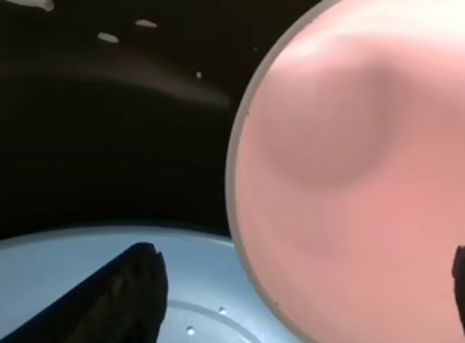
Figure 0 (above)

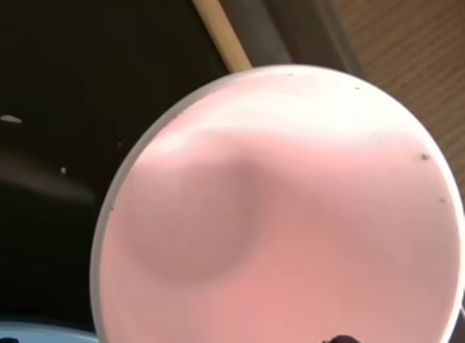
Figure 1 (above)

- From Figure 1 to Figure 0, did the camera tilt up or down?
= down
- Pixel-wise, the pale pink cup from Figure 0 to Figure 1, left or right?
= left
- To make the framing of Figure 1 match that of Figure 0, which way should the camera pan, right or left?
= left
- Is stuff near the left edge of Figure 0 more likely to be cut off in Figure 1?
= yes
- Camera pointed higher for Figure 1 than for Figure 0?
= yes
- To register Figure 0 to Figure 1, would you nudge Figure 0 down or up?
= down
